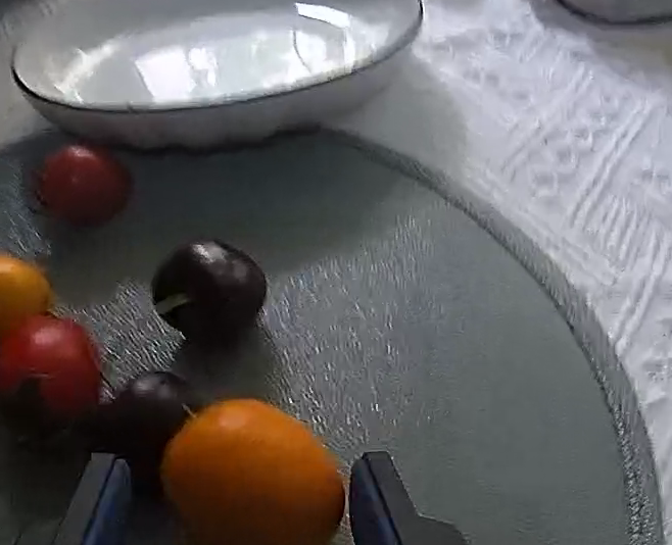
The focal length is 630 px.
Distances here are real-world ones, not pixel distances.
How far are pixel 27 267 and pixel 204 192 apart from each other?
0.07 m

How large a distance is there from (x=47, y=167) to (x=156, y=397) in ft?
0.33

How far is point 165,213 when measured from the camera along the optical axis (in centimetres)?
20.4

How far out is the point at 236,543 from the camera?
0.344 ft

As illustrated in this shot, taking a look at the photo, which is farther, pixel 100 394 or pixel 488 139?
pixel 488 139

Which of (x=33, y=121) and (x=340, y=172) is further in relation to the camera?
(x=33, y=121)

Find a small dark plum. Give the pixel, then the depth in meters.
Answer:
(146, 417), 0.126 meters

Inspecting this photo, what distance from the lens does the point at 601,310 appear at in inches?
6.79

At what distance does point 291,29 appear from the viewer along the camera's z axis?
28.4 cm

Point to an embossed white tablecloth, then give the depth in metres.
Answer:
(606,208), 0.202 metres

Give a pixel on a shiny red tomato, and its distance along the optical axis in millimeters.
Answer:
[46,368], 130 millimeters

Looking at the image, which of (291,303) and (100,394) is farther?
(291,303)

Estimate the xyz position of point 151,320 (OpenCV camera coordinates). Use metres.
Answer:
(-0.052, 0.014, 0.173)

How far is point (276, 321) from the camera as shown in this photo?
17.1 centimetres

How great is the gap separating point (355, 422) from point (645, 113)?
0.621 feet

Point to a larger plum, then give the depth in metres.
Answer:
(209, 290), 0.151 metres

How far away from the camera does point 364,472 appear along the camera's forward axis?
0.11m

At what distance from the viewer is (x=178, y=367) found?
161 millimetres

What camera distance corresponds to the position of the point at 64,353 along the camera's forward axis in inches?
5.28

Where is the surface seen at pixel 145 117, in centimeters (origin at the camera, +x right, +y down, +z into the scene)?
(-6.0, -5.0, 19.2)

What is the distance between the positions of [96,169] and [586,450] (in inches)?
6.45
